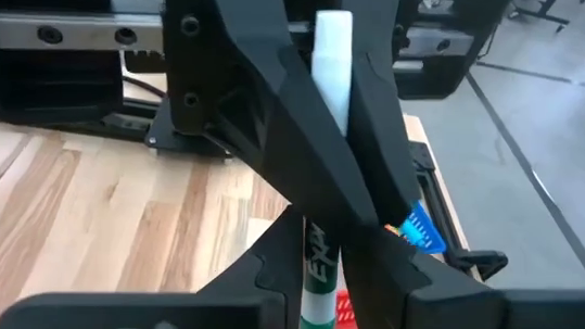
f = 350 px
Would point [519, 67] be farther from the viewpoint than point [210, 121]?
(A) No (B) Yes
Answer: B
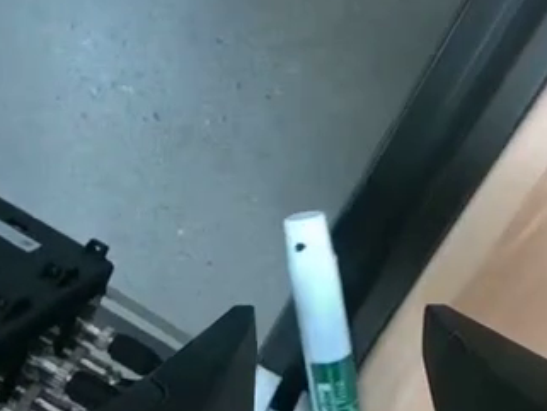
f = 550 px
Would point [503, 202] be farther from the viewpoint than point [193, 162]?
(A) Yes (B) No
Answer: B
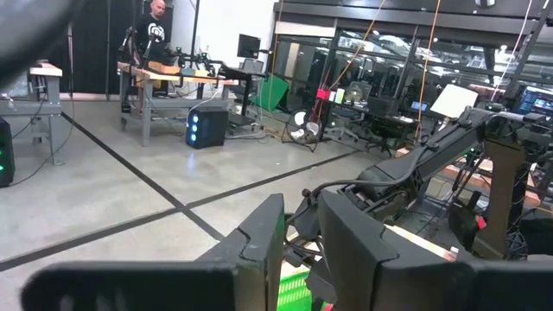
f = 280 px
Would point [81, 212] be farther from the viewpoint than point [368, 184]?
(A) No (B) Yes
Answer: B
